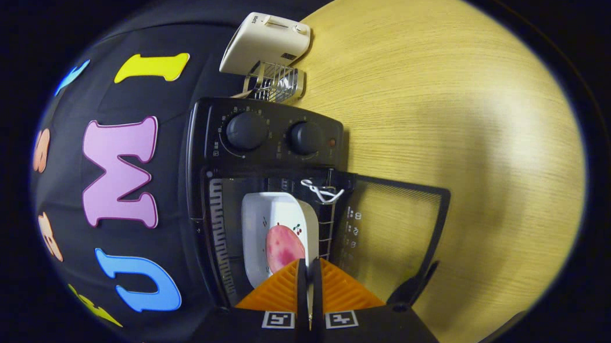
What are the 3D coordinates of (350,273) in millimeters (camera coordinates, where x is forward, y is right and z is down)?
(247, 68, 179)

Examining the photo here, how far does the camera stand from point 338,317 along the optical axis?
5.7cm

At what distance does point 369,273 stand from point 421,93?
0.272m

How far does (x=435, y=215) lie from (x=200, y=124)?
24.1cm

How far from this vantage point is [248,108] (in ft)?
0.516

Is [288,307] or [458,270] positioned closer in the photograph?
[288,307]

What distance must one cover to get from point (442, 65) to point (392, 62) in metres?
0.069

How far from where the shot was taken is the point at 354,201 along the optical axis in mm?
247

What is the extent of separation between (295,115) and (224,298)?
9.40 inches

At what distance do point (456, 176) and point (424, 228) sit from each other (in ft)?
0.237

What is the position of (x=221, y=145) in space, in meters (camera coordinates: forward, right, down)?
(0.147, -0.070, -0.025)

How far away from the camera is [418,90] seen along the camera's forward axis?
0.540ft

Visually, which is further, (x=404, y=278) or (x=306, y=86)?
(x=306, y=86)

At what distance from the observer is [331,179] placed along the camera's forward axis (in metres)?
0.210

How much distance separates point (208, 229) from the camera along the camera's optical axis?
15.1 centimetres

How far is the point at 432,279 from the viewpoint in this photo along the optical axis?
14.4cm

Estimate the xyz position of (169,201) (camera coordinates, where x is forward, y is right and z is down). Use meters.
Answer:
(0.456, -0.407, 0.091)

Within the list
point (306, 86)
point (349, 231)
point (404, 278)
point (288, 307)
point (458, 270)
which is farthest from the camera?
point (306, 86)

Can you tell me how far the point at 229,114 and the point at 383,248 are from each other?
24.0cm

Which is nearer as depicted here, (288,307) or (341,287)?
(288,307)

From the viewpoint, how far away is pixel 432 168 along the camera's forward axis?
16.2 cm

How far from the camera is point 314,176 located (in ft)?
0.682

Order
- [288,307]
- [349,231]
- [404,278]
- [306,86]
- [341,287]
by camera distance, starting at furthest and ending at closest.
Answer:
[306,86]
[349,231]
[404,278]
[341,287]
[288,307]
